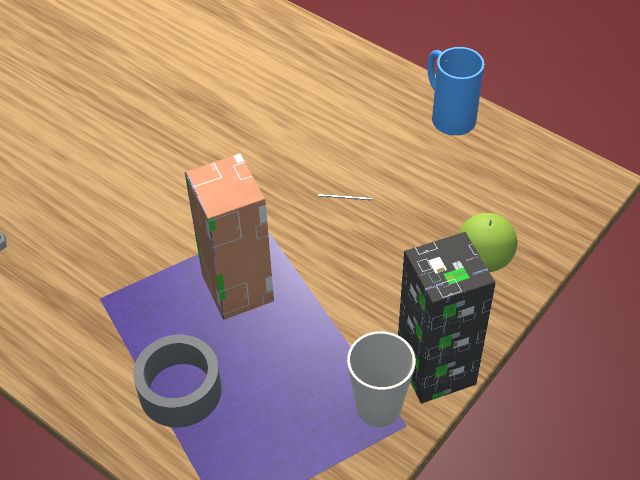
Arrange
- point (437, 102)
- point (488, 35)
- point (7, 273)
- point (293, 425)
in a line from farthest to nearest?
1. point (488, 35)
2. point (437, 102)
3. point (7, 273)
4. point (293, 425)

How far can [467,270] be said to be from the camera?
1.160 m

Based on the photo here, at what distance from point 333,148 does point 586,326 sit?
0.909 m

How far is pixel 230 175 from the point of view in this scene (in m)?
1.260

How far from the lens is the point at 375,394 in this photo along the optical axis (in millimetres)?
1205

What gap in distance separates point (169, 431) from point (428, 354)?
323 mm

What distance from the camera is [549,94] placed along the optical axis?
104.53 inches

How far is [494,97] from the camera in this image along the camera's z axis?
2.652 m

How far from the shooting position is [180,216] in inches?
58.61

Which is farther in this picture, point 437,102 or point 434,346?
point 437,102

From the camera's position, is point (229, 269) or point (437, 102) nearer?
point (229, 269)

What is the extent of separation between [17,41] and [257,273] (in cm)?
65.9

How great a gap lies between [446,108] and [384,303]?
0.320 m

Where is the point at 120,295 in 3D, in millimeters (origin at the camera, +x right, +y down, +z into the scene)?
(-259, 72, 1407)

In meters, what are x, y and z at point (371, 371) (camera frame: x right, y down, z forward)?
(0.061, 0.156, 1.285)

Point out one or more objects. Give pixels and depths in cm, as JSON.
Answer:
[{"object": "cup", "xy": [380, 369], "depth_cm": 128.4}, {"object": "box", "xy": [445, 314], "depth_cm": 116.2}]

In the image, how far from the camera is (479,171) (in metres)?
1.531

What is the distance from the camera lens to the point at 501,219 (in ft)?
4.560
